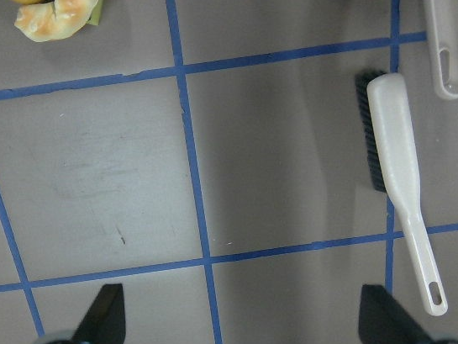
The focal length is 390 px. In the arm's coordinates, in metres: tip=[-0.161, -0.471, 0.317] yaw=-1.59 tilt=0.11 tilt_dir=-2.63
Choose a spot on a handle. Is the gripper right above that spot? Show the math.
Handle: pixel (429, 283)
Spot straight below the gripper: (214, 151)
Offset right in the picture ≈ 0.237 m
Offset up in the picture ≈ -0.141 m
Picture right, in the arm's axes = (cos(yaw), sin(yaw)) = (cos(-1.59), sin(-1.59)) = (-0.019, -1.000)
Picture up, in the arm's axes = (-sin(yaw), cos(yaw)) = (1.000, -0.019)
Move = offset right × picture right + offset up × picture up = 0.237 × (-0.019, -1.000) + (-0.141) × (1.000, -0.019) = (-0.146, -0.234) m
New position = tip + move = (-0.161, -0.471) + (-0.146, -0.234) = (-0.307, -0.705) m
Distance to move = √((-0.146)² + (-0.234)²) = 0.276 m
Lined up (within 0.02 m)? 0.276 ≥ 0.02, so no
